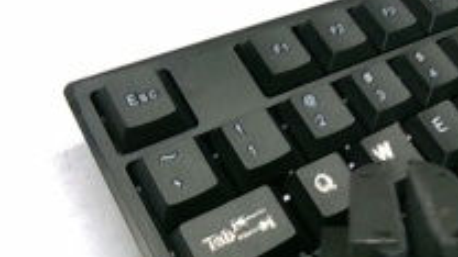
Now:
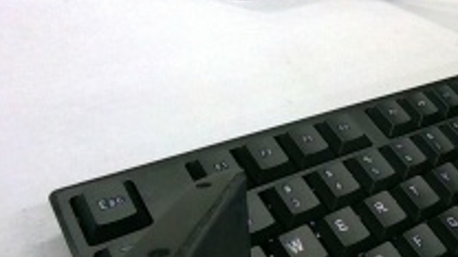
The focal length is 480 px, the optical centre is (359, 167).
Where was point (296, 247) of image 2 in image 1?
[383, 153]
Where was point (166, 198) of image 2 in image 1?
[212, 92]
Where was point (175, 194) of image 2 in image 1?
[224, 88]
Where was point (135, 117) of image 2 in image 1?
out of view
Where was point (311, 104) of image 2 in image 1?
out of view
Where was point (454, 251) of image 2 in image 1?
out of view
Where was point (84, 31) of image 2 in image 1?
out of view
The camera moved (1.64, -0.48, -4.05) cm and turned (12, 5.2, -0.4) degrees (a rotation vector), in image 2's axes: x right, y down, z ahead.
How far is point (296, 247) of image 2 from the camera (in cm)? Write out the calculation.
In image 1: (383, 153)
Lens distortion: small
With the camera's turn undone = (383, 153) rotated by (-12, -5.2, 0.4) degrees = (339, 255)
Shift in x = 339 − 296 = 43 px
Pixels from centre = 339 − 359 = -20 px
Depth = (focal length × move right − pixels from centre × move ahead) ÷ shift = (480 × 1.64 − (-20) × (-4.05)) ÷ 43 = (787.2 − 81) ÷ 43 = 706.2 ÷ 43 = 16.4 cm
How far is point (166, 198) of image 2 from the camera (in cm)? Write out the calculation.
In image 1: (212, 92)
Lens distortion: small
With the camera's turn undone = (212, 92) rotated by (-12, -5.2, 0.4) degrees = (165, 191)
Shift in y = 191 − 198 = -7 px, too small to triangulate
Estimated depth ≈ 15.9 cm
